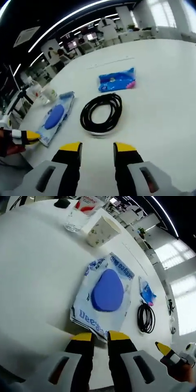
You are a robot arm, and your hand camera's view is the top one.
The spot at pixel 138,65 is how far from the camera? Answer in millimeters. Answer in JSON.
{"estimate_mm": 336}
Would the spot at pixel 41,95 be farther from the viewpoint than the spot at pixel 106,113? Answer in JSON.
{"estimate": true}
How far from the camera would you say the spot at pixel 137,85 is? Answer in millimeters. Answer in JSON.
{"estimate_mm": 249}
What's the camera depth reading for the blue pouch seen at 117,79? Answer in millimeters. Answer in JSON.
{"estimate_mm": 292}
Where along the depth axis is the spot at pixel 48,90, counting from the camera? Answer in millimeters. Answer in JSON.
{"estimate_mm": 345}
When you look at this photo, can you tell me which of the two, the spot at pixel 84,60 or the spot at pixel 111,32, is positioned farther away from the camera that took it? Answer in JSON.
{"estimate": "spot at pixel 111,32"}
